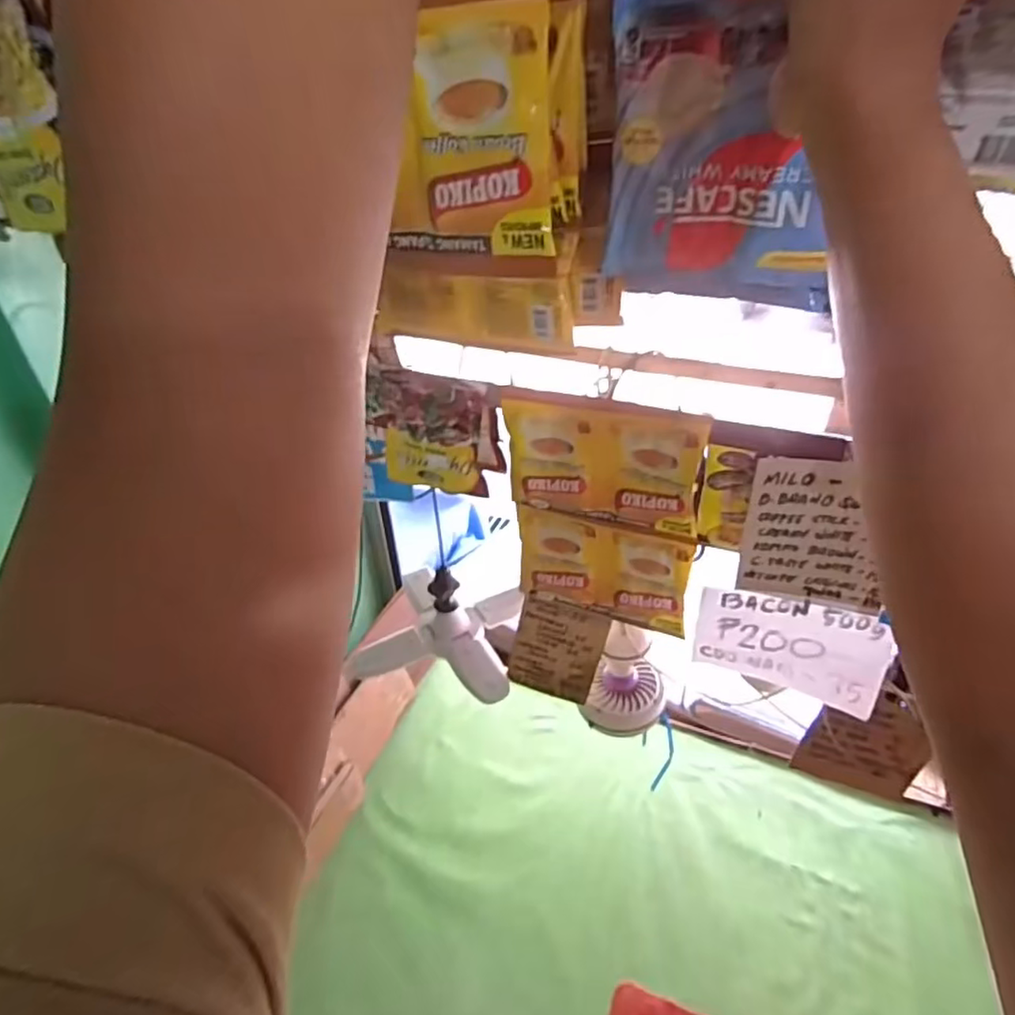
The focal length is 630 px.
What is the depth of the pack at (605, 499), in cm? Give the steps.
Edges: (611, 402), (612, 618)
Actual size ~ 18.5 cm
Apparent size = sqrt((612 - 611)**2 + (618 - 402)**2) = 216 px
Depth = focal length * actual size / apparent size = 630 * 18.5 / 216 = 54.0 cm
